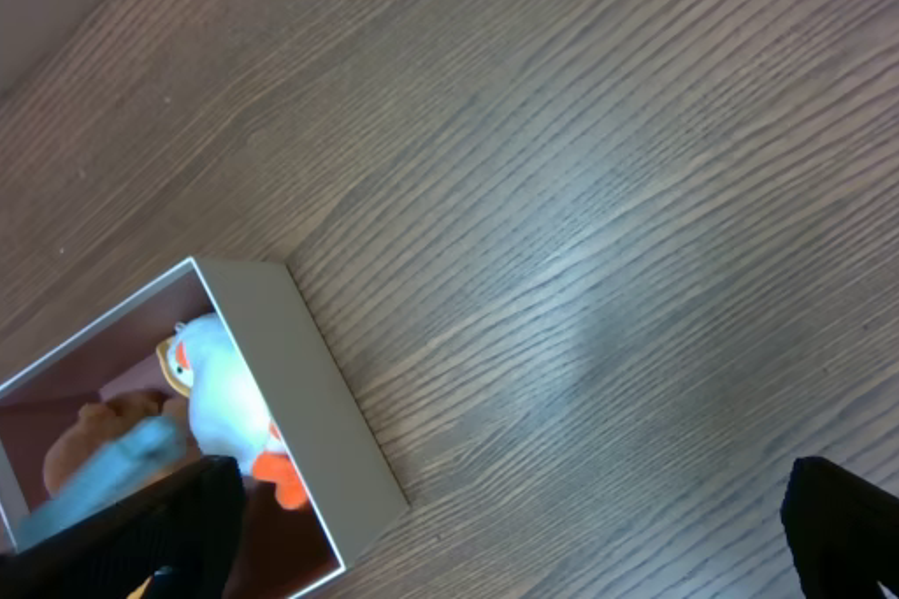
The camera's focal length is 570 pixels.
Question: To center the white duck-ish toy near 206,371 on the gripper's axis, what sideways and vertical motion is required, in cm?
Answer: Shift 18.0 centimeters left and 11.9 centimeters down.

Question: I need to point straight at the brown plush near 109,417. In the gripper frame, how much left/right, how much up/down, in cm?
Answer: Move the gripper 24.9 centimeters left and 15.4 centimeters down.

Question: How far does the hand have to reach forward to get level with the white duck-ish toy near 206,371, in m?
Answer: 0.213 meters or so.

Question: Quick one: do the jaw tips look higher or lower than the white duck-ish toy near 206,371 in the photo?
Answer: In the photo, the jaw tips appear lower than the white duck-ish toy near 206,371.

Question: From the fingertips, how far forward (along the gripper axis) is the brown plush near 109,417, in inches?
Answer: 8.4 inches along the approach axis.

